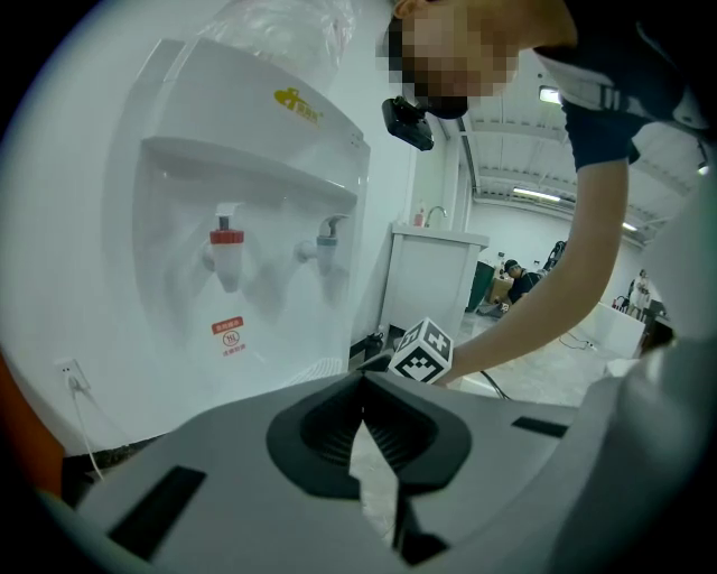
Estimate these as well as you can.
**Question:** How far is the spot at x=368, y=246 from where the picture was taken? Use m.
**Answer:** 0.841 metres

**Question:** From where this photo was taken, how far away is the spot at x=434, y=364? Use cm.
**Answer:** 21.9 centimetres

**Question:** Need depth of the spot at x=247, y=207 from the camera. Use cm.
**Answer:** 14.2 centimetres

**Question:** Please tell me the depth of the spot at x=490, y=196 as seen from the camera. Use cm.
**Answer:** 455.4 centimetres

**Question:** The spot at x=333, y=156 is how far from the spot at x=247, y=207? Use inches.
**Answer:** 4.6 inches

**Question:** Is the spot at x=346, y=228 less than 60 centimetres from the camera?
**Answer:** yes

